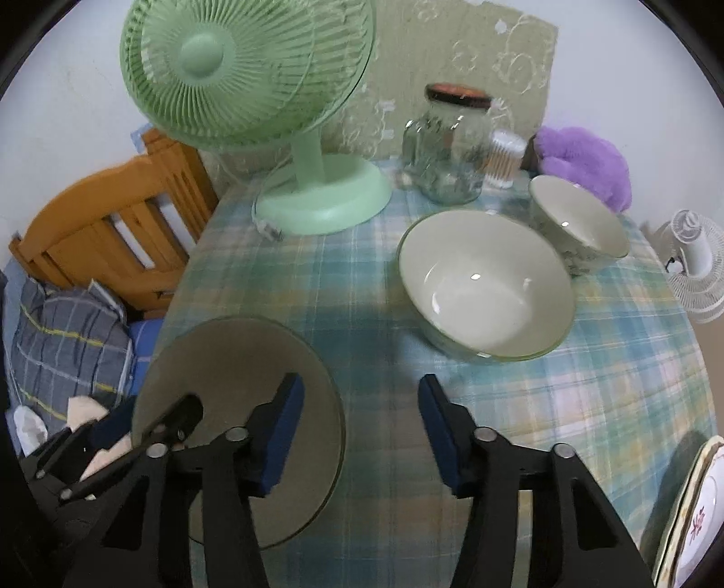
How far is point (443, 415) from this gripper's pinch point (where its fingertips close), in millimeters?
51

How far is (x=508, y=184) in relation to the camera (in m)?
0.330

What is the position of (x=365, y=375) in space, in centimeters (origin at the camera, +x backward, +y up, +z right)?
(-20.0, -4.8, 0.4)

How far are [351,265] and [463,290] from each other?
107 millimetres

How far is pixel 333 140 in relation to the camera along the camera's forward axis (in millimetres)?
364

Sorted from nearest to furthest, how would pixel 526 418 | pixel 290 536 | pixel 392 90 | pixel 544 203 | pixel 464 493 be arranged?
1. pixel 464 493
2. pixel 290 536
3. pixel 526 418
4. pixel 544 203
5. pixel 392 90

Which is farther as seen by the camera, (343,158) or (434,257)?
(343,158)

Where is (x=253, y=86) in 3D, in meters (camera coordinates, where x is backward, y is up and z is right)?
(-0.130, 0.147, -0.070)

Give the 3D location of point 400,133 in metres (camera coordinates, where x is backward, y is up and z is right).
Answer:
(-0.353, 0.262, 0.061)

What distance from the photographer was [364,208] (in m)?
0.296

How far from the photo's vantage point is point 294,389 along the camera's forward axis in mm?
101

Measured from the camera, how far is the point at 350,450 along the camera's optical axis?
170 mm

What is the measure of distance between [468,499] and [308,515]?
114 mm

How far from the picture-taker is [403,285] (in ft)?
0.516

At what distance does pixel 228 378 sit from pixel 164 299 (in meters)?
0.683

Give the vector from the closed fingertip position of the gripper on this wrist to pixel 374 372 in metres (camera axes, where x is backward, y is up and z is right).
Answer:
(-0.072, -0.010, 0.010)

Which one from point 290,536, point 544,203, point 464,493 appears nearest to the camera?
point 464,493

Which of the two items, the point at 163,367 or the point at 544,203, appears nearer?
the point at 163,367

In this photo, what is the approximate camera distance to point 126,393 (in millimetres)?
485

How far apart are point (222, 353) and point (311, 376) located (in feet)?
0.197

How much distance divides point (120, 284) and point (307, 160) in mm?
683

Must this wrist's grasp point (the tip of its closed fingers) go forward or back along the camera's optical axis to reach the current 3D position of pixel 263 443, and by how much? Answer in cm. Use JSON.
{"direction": "back", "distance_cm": 5.9}

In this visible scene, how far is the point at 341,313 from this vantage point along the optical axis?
232 mm

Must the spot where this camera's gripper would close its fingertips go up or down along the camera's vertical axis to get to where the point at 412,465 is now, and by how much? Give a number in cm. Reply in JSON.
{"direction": "down", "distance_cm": 6.6}

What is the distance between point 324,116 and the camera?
0.177 meters

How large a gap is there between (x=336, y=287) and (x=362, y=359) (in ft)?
0.241

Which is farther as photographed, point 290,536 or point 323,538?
point 323,538
